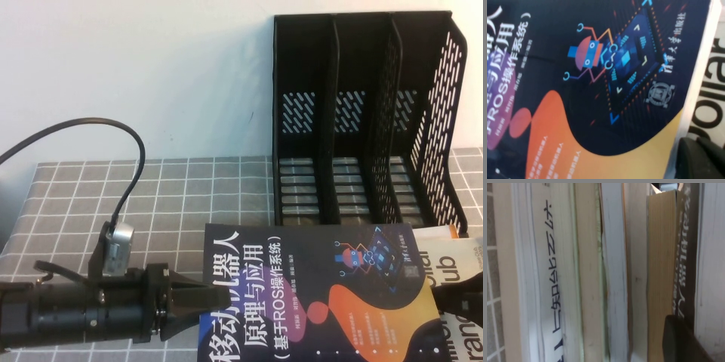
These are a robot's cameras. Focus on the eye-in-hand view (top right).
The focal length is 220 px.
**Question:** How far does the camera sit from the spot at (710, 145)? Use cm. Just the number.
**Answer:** 10.5

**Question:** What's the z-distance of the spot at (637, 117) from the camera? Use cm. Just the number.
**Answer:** 13.5

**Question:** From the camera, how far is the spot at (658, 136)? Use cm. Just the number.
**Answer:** 12.8

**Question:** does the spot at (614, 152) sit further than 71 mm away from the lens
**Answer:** Yes

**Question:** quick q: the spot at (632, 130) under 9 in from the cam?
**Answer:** Yes

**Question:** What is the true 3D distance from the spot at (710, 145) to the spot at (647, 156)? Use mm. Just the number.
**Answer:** 36

